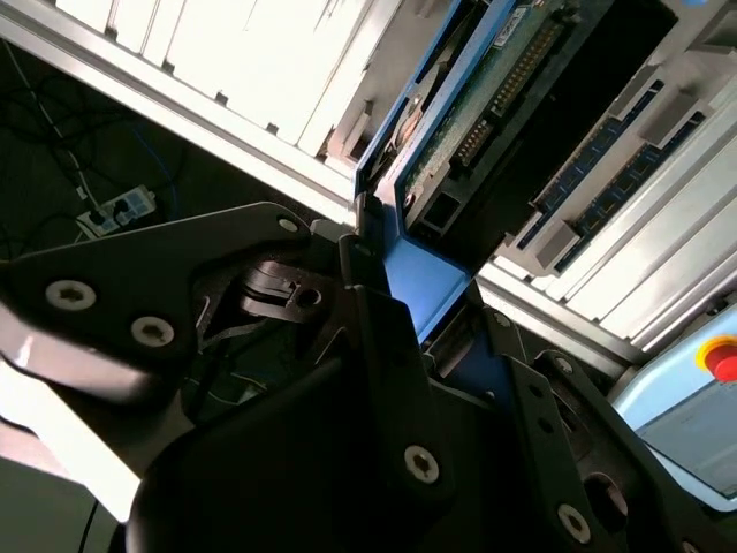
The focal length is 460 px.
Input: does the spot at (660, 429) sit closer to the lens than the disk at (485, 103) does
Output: no
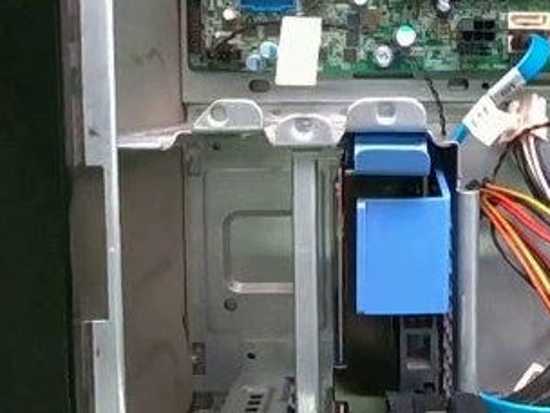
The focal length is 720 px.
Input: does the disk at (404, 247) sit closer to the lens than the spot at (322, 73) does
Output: yes
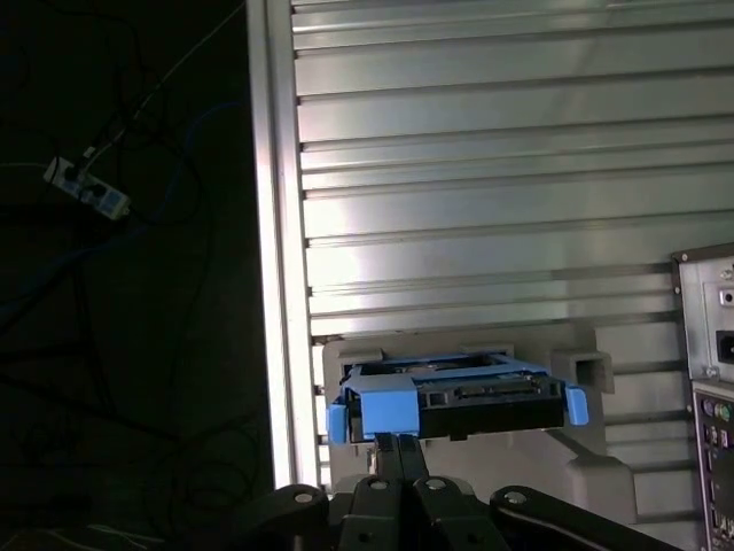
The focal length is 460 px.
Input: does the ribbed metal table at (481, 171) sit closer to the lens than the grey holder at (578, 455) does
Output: no
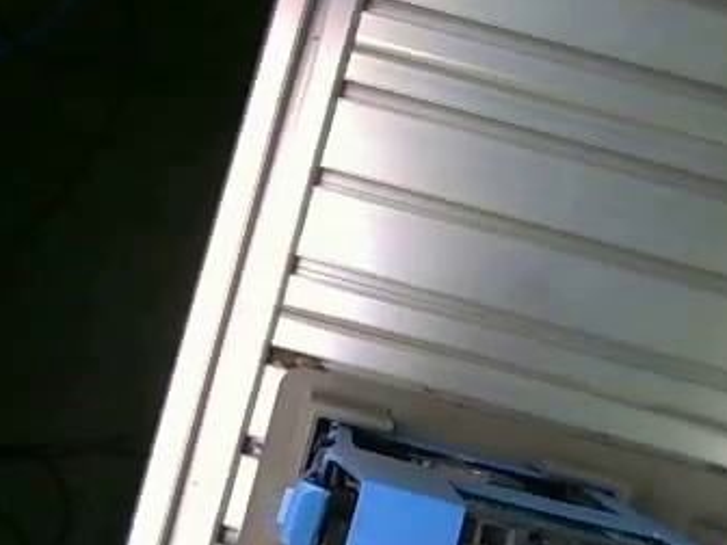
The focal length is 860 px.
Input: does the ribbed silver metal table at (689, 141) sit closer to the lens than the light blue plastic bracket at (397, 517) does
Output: no
